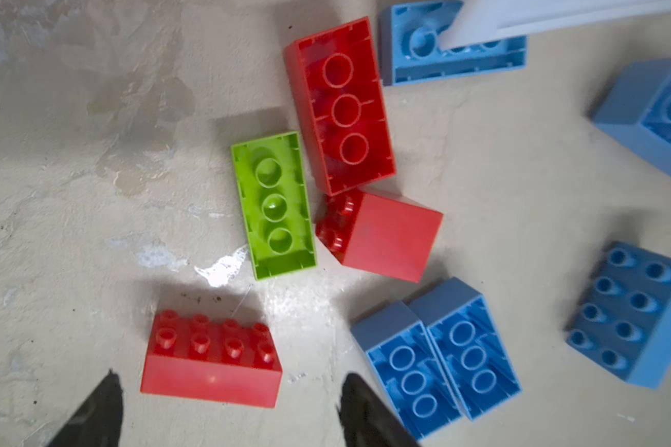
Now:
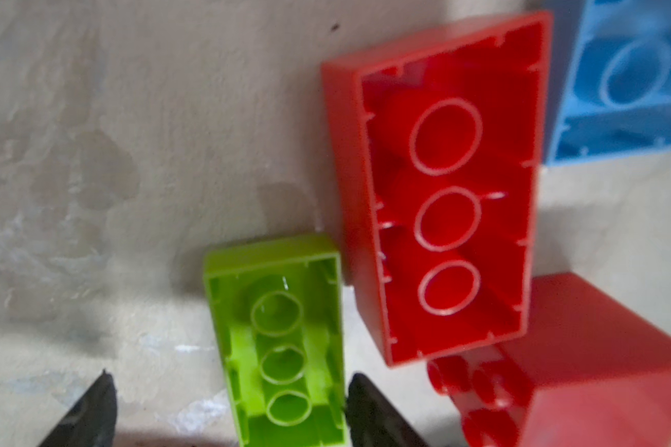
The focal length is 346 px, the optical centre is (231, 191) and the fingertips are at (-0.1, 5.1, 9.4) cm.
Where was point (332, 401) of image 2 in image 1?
[305, 234]
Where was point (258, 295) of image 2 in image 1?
[259, 161]
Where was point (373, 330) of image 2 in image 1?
[319, 179]
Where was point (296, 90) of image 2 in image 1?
[273, 57]
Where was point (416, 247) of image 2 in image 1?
[334, 125]
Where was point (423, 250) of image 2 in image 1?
[337, 127]
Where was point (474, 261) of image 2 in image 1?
[364, 134]
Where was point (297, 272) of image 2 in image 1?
[278, 145]
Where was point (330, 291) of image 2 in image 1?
[296, 155]
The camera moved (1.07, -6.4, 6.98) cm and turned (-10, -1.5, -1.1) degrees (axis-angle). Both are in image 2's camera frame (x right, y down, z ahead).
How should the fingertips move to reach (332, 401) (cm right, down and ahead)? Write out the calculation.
In image 1: (305, 234)
Lens distortion: small
Corrected for the turn = (305, 234) rotated by (10, 1.5, 1.1) degrees = (314, 175)
Disparity in y = 175 - 401 = -226 px
Pixels from centre = 175 - 191 = -16 px
Depth = (focal length * move down - pixels from centre * move ahead) / disparity = (346 * (-6.4) - (-16) * 6.98) / (-226) = (-2214.4 - (-111.68)) / (-226) = -2102.72 / (-226) = 9.3 cm
Right of the camera: about 2.8 cm
Down from the camera: about 5.3 cm
Offset = (right, down, depth) - fingertips = (2.8, 5.3, 9.3) - (-0.1, 5.1, 9.4) = (2.9, 0.2, -0.1) cm
Would the fingertips close on that exact spot? maybe
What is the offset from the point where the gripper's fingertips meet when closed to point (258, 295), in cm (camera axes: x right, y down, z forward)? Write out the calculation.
In image 1: (259, 161)
Lens distortion: small
Corrected for the turn = (259, 161) rotated by (10, 1.5, 1.1) degrees = (270, 99)
Disparity in y = 99 - 295 = -196 px
Pixels from centre = 99 - 191 = -92 px
Depth = (focal length * move down - pixels from centre * move ahead) / disparity = (346 * (-6.4) - (-92) * 6.98) / (-196) = (-2214.4 - (-642.16)) / (-196) = -1572.24 / (-196) = 8.0 cm
Right of the camera = (x - centre x) * depth / focal length = (258 - 231) * 8.0 / 346 = 0.6 cm
Down from the camera = (y - centre y) * depth / focal length = (295 - 191) * 8.0 / 346 = 2.4 cm
Offset = (right, down, depth) - fingertips = (0.6, 2.4, 8.0) - (-0.1, 5.1, 9.4) = (0.7, -2.7, -1.4) cm
Would the fingertips close on that exact spot? no
